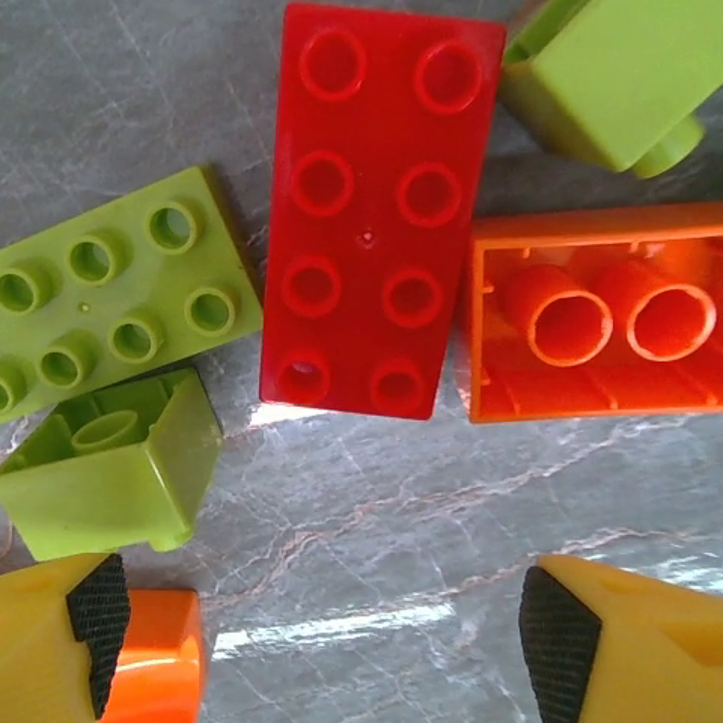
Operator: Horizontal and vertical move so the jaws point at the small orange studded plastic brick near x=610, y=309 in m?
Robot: 0.047 m to the right / 0.037 m up
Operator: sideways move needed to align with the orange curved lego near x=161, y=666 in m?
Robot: 0.040 m to the left
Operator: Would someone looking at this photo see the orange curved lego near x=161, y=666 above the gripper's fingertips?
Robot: no
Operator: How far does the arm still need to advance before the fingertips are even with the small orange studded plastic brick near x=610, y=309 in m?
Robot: approximately 0.024 m
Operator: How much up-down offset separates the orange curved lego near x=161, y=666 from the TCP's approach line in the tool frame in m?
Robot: 0.059 m down
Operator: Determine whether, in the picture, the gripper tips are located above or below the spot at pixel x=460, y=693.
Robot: above
